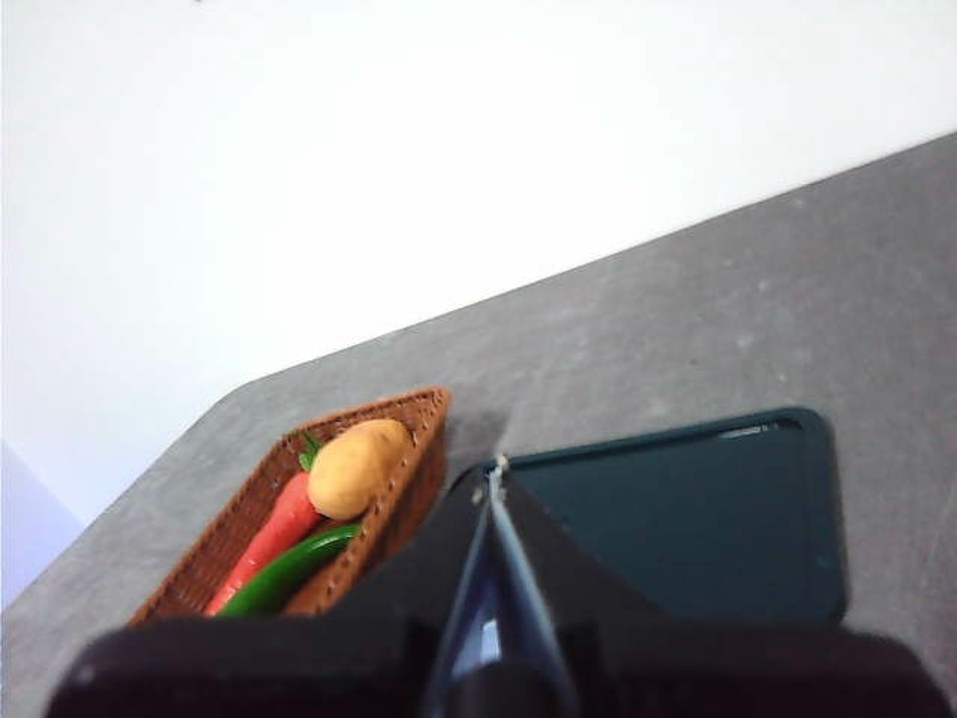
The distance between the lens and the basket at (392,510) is forty-four centimetres.
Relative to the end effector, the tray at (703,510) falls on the right.
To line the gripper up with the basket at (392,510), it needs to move six centimetres to the left.
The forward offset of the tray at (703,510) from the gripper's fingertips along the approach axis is twenty-two centimetres.
